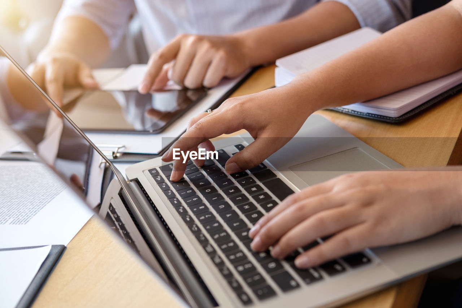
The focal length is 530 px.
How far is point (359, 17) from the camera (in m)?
1.026
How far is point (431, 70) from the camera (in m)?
0.751
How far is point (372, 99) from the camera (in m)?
0.745
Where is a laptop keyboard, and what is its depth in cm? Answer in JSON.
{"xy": [235, 222], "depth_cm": 55.0}
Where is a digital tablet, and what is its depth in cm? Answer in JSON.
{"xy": [130, 110], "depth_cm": 84.3}
